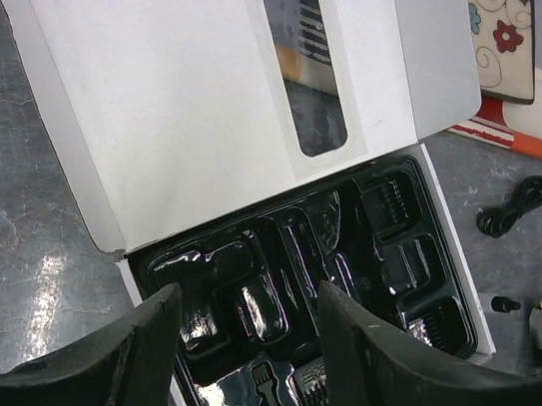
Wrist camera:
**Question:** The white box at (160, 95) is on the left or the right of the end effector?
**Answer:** Left, I think.

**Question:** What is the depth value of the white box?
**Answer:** 25 centimetres.

